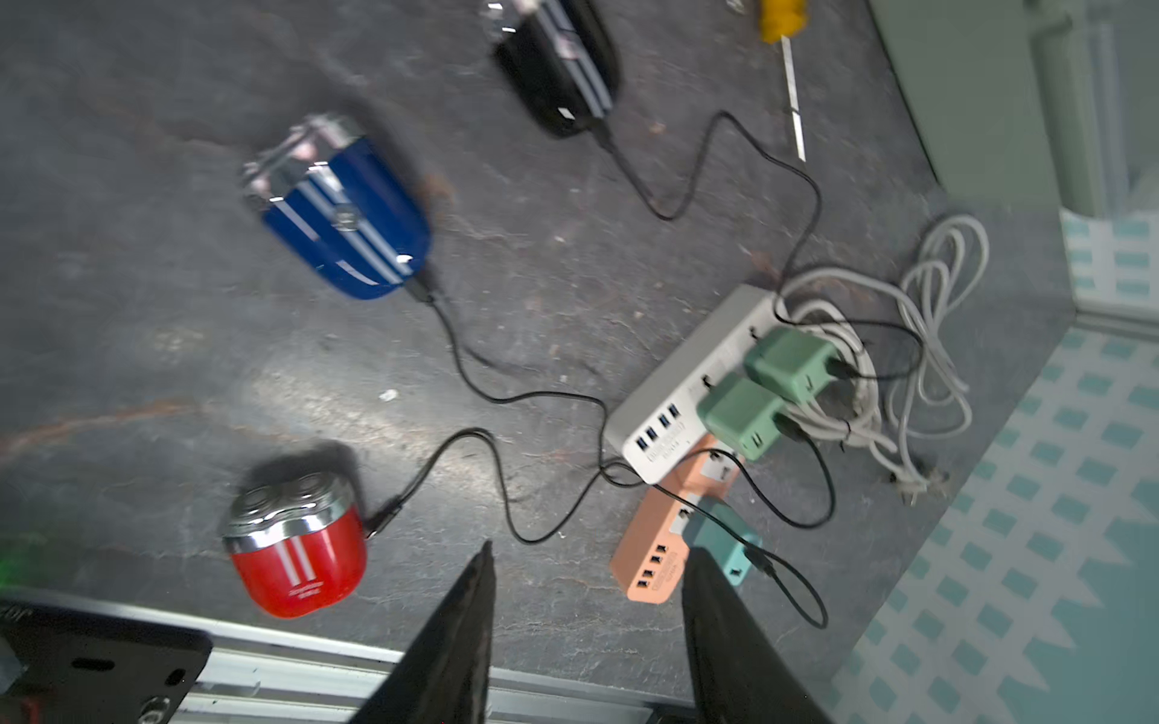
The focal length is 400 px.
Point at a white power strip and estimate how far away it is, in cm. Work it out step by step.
Position in the image: (654, 431)
Endpoints: (624, 458), (773, 308)
Apparent size = sqrt((773 - 624)**2 + (458 - 308)**2) = 211 px
Physical size ~ 14.8 cm
Distance from the camera = focal length * physical size / apparent size = 400 * 14.8 / 211 = 28.1 cm
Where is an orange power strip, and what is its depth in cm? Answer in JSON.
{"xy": [649, 556], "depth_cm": 31.5}
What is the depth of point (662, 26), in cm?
23.7
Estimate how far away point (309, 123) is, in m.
0.165
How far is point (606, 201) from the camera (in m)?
0.252
